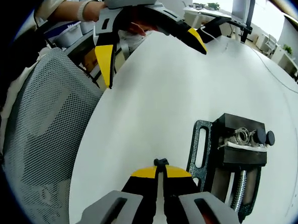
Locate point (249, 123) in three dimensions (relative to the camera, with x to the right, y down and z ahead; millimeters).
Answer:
(129, 14, 93)

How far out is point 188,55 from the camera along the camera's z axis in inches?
9.62

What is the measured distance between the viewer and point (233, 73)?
196 millimetres

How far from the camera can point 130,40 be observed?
72.3 centimetres

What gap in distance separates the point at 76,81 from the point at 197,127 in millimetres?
233

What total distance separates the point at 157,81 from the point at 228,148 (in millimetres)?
168

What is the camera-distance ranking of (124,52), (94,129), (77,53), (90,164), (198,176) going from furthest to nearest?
(77,53)
(124,52)
(94,129)
(90,164)
(198,176)

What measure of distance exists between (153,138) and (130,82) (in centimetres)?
12.4

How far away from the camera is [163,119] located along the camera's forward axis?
16.3cm

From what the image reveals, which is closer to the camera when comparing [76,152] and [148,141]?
[148,141]

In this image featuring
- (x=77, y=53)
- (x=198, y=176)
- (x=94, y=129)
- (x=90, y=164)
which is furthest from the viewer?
(x=77, y=53)

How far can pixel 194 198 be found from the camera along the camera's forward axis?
4.4 centimetres

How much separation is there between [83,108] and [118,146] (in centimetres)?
12.1

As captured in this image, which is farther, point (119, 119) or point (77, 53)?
point (77, 53)

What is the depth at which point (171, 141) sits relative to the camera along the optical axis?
0.144 metres

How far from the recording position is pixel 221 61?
222 millimetres

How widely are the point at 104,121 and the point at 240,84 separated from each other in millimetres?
302

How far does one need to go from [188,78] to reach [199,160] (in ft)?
0.508

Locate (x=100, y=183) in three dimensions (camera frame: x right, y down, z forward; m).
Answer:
(-0.077, 0.107, 0.125)

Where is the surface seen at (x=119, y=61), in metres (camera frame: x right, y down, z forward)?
(-0.520, -0.859, 1.630)

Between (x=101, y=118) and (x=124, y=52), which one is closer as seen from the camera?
(x=101, y=118)

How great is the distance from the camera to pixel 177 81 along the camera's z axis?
19.7cm

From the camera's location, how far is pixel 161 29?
15.1cm
